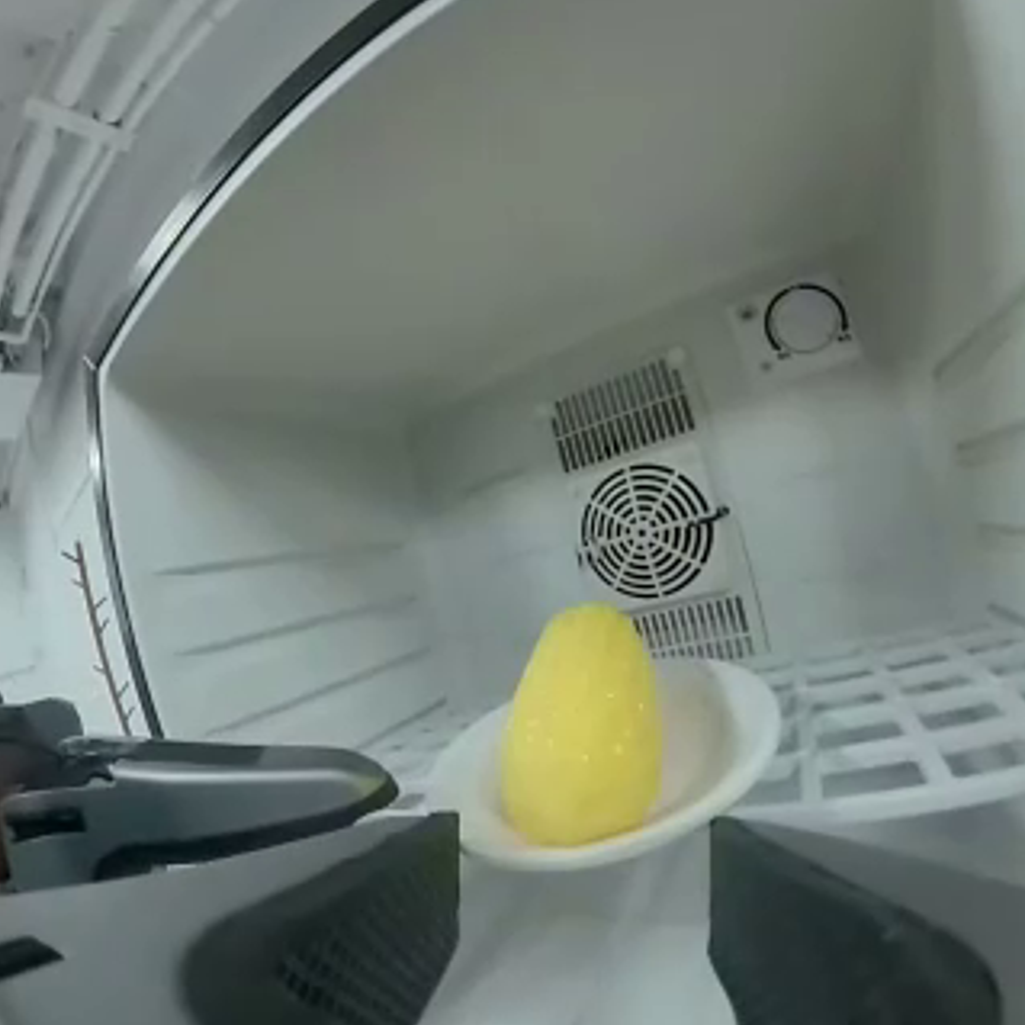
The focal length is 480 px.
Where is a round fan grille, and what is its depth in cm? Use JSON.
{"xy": [644, 531], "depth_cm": 28.3}
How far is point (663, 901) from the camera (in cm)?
28.8
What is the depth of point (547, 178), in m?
0.154
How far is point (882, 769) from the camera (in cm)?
11.8
